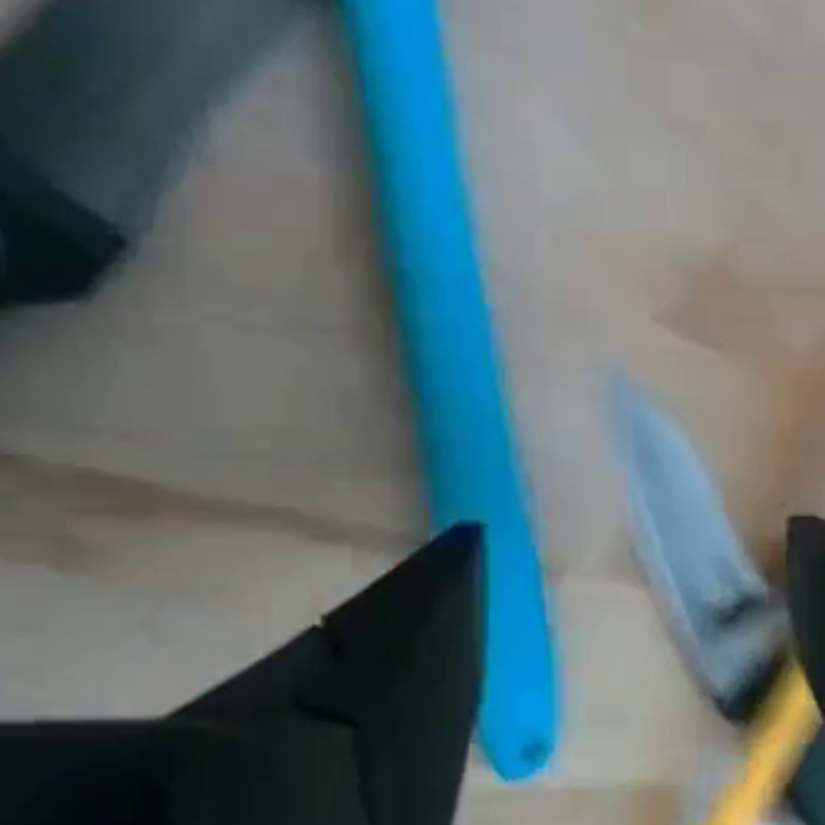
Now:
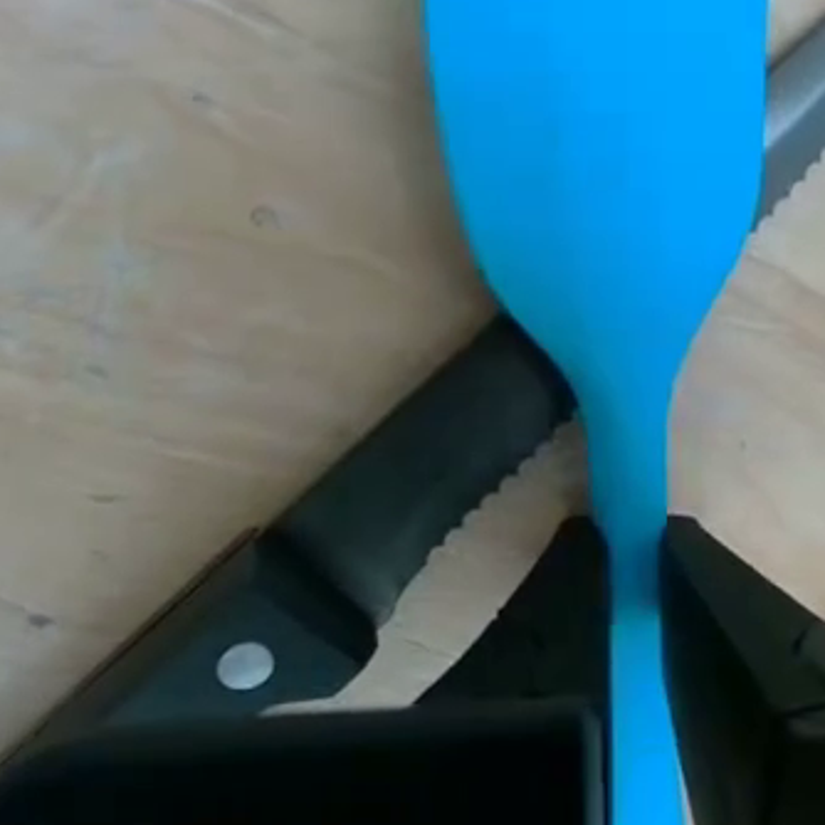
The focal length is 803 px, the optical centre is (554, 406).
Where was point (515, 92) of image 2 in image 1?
out of view
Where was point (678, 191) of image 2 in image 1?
out of view
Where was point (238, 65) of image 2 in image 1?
out of view
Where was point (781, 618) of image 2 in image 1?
on the gripper
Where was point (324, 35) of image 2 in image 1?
out of view
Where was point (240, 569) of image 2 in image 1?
moved
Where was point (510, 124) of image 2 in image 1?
out of view
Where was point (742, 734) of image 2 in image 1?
on the gripper
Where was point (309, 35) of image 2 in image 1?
out of view
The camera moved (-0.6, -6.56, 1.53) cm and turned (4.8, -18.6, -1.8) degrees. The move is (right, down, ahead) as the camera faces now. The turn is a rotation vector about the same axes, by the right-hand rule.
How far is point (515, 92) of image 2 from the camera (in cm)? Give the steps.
In image 1: out of view, so can't triangulate
Depth ≈ 7.0 cm
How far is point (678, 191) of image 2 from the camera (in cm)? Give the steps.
In image 1: out of view, so can't triangulate
Depth ≈ 7.9 cm
